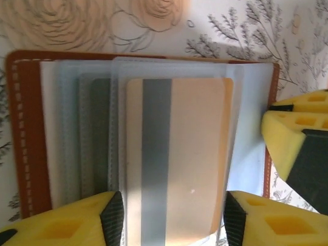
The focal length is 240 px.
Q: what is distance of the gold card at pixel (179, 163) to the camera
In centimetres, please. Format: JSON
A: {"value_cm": 10.5}
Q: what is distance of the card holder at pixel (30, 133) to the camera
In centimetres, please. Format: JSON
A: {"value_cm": 8.0}
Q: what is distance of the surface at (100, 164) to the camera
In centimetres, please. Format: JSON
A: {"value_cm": 9.1}
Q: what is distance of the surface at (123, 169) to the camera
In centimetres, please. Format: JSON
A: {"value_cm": 9.2}
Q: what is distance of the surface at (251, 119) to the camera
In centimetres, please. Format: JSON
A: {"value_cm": 14.3}
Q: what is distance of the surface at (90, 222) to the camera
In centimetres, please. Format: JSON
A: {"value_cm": 6.9}
